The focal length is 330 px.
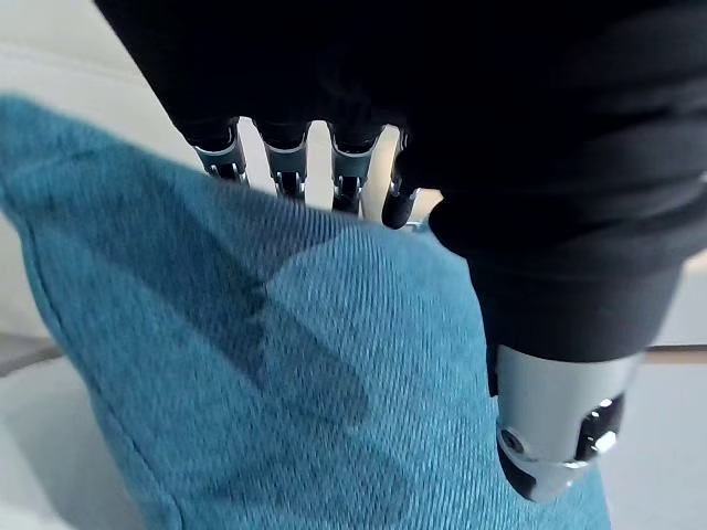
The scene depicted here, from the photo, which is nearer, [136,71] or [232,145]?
[232,145]

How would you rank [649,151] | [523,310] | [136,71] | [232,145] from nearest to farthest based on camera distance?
[649,151], [523,310], [232,145], [136,71]

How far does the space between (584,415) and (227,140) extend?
0.448ft

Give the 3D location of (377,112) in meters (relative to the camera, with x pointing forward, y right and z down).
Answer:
(0.068, 0.003, -0.033)

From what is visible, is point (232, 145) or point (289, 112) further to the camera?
point (232, 145)

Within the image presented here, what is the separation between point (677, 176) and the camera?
0.045m

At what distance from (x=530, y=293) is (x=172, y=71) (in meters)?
0.085

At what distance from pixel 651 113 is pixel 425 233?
9.3 cm

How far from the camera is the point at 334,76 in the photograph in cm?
6.5

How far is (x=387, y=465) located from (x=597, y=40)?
129 millimetres

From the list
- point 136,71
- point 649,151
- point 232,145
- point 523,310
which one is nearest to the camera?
point 649,151

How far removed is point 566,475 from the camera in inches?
3.04

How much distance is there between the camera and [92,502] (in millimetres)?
117

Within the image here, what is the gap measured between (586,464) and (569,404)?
0.020 metres

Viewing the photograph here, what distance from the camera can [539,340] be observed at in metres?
0.064

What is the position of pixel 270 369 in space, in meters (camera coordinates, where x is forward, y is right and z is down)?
(0.123, -0.034, 0.035)

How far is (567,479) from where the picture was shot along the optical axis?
0.258 ft

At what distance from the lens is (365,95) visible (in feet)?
0.215

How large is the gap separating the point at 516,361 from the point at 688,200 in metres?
0.040

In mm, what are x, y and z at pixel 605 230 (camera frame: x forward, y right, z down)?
(49, 36, -7)

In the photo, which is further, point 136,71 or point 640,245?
point 136,71

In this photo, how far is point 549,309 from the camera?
6.0 centimetres

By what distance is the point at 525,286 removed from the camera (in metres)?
0.061
